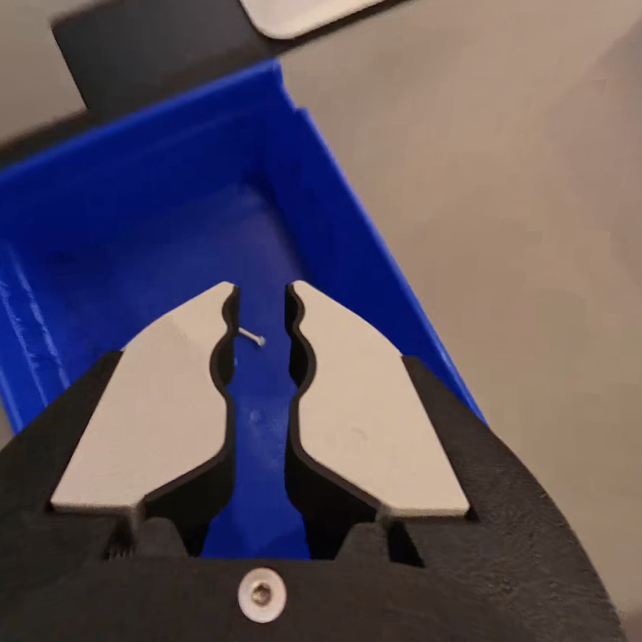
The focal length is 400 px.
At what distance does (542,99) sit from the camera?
37.5cm

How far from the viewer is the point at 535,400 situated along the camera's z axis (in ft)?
1.099

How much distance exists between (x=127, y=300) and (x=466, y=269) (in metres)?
0.269

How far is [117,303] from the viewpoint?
0.961 ft

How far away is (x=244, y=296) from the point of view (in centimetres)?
31.0

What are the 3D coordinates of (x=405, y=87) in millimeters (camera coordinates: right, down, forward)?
(69, -204, 359)

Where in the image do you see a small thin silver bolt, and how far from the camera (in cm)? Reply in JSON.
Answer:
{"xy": [253, 338], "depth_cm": 29.9}

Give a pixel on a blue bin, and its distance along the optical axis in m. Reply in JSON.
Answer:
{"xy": [119, 164], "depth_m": 0.236}

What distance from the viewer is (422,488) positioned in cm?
7.0

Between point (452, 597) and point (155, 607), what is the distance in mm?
36

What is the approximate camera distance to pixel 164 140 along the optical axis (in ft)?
0.782

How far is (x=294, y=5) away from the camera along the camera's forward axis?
0.350 meters

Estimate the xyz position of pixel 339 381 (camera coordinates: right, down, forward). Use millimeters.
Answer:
(3, 13, 89)

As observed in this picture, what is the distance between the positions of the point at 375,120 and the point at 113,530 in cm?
36.4

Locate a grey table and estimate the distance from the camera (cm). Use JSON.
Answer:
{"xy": [540, 247], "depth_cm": 35.4}

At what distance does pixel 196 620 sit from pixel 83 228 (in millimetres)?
294

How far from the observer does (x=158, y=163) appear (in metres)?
0.252
